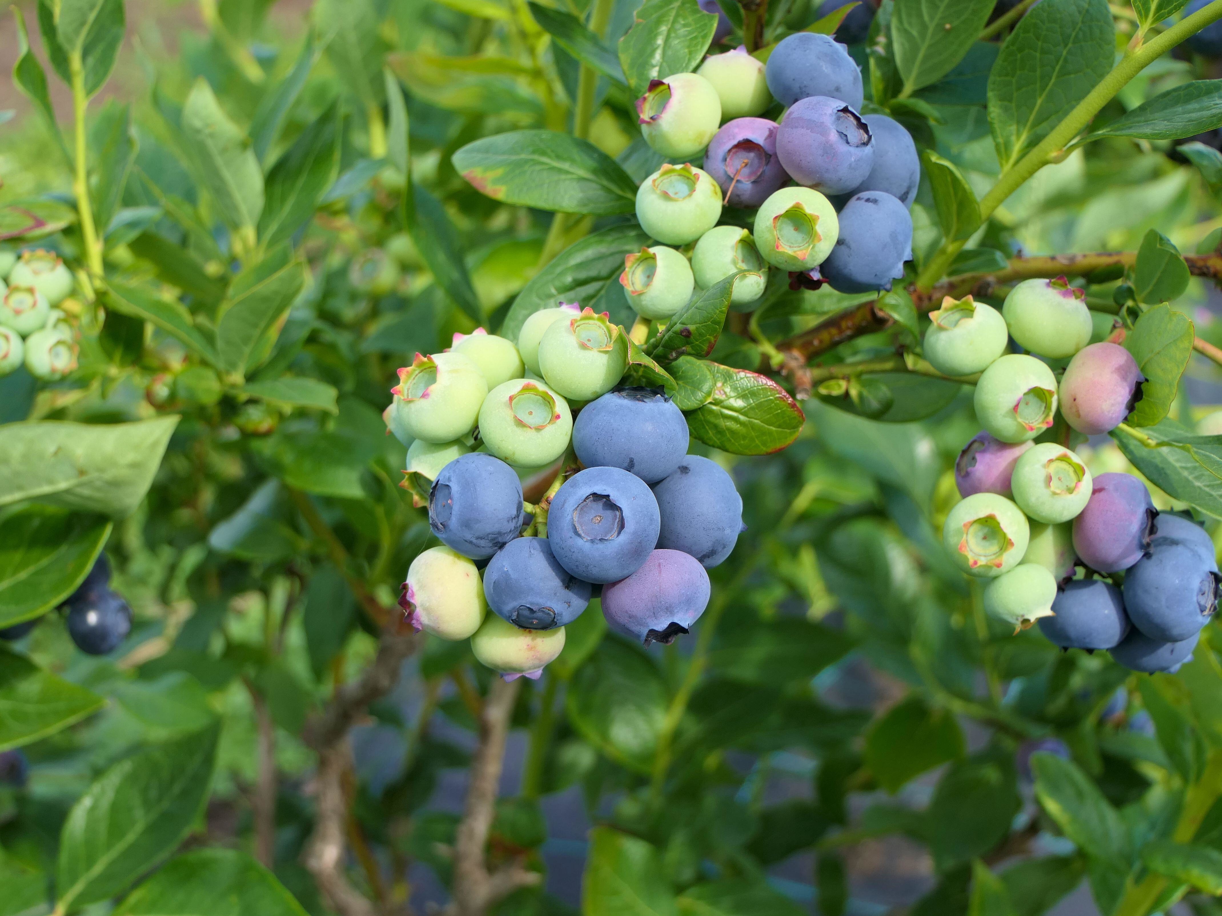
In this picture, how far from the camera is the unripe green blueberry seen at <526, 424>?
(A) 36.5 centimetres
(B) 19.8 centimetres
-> B
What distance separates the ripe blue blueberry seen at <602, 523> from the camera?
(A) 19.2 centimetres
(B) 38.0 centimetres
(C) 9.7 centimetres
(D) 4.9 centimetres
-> A
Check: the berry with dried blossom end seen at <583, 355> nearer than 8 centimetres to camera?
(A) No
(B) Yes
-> A
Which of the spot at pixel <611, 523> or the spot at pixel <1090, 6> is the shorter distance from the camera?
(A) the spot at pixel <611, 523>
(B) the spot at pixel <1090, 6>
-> A
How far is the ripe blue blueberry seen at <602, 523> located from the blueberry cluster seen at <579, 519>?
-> 0.3 centimetres
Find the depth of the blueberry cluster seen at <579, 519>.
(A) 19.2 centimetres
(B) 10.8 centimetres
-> A
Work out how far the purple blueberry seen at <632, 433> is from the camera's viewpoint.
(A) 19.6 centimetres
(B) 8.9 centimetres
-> A
